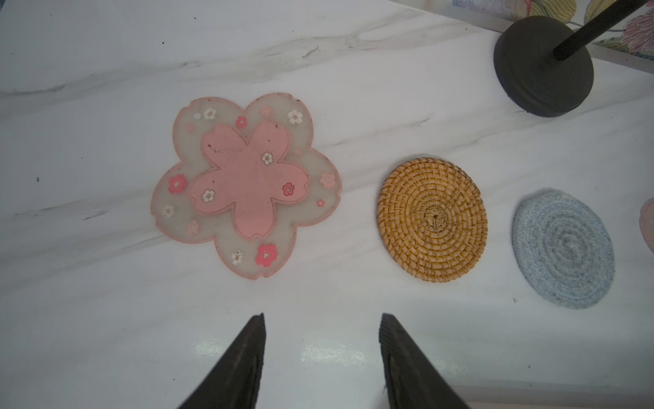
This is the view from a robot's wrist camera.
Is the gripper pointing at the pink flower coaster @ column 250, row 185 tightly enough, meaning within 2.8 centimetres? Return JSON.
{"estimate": false}

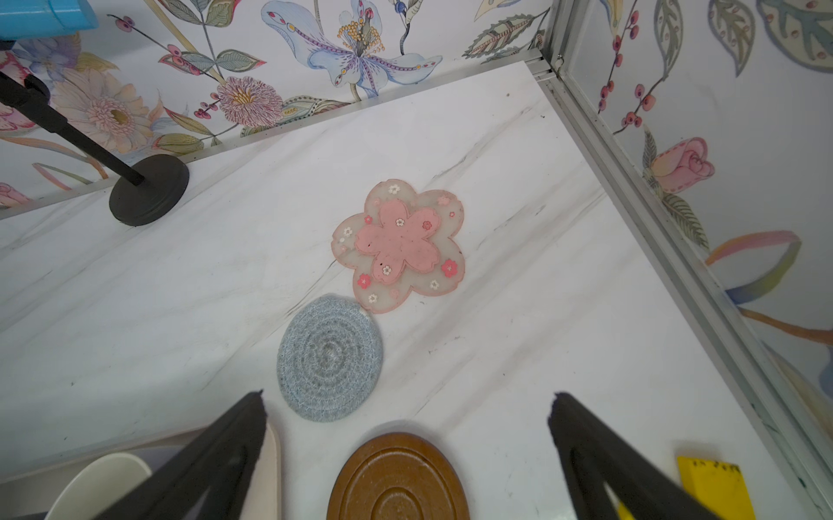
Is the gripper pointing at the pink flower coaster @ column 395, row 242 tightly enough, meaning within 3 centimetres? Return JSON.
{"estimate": false}

